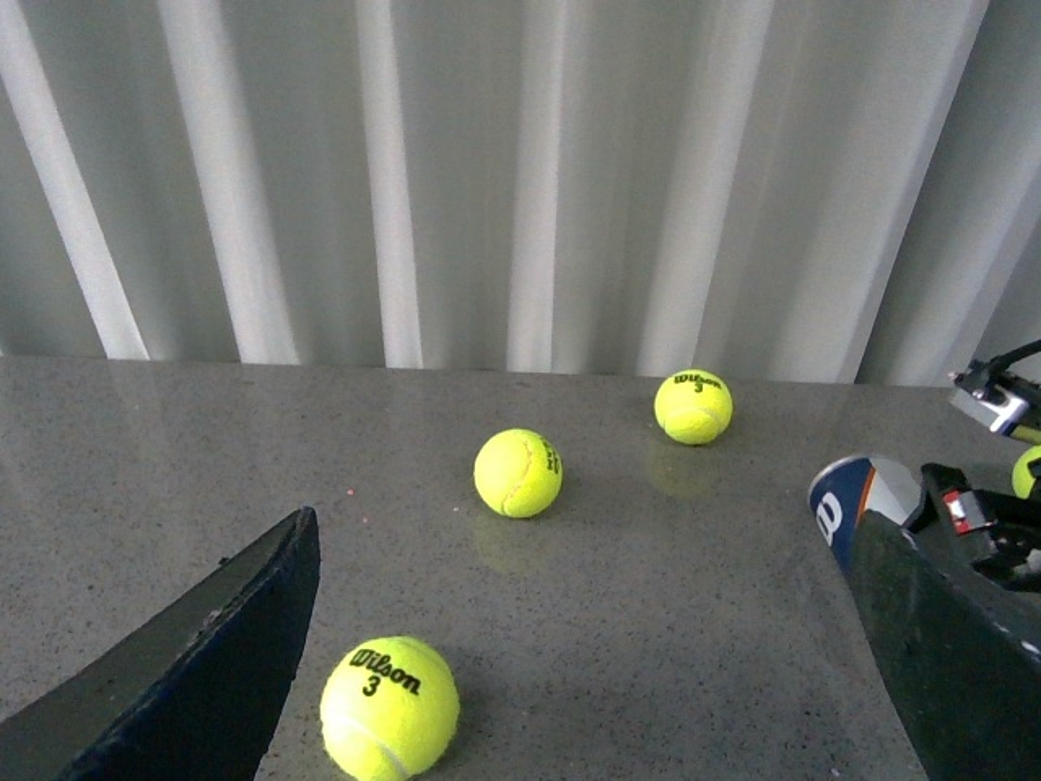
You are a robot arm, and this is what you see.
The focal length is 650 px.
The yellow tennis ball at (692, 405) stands 0.06 metres high.
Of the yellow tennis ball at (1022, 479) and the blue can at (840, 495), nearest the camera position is the blue can.
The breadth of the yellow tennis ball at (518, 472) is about 0.07 metres.
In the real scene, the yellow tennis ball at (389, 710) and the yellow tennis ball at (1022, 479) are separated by 0.55 metres, point to point.
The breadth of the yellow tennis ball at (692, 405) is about 0.07 metres.
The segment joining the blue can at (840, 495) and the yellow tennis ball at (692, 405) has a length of 0.15 metres.
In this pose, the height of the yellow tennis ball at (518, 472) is 0.06 metres.
